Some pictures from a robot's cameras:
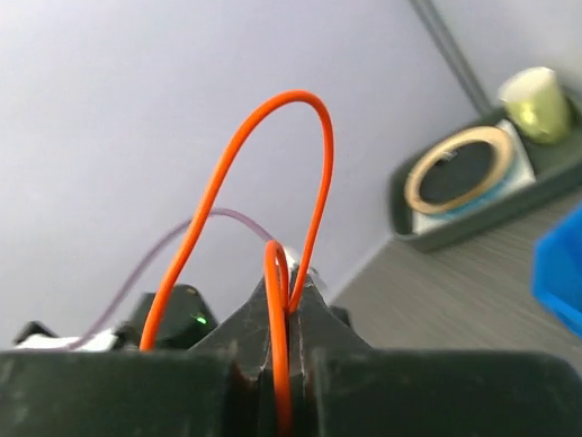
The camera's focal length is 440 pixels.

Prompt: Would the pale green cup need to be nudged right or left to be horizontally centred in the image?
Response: left

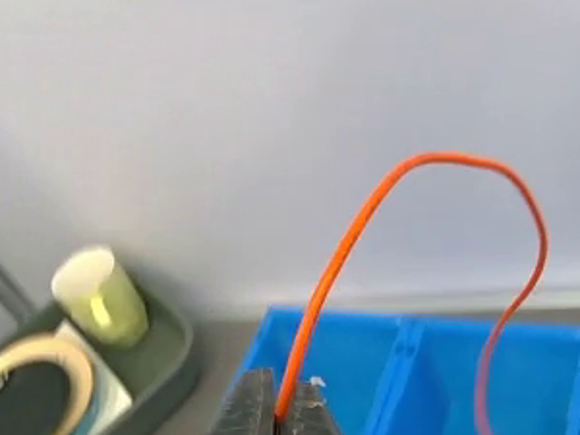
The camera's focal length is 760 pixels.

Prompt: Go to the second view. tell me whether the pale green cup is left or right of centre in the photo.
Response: left

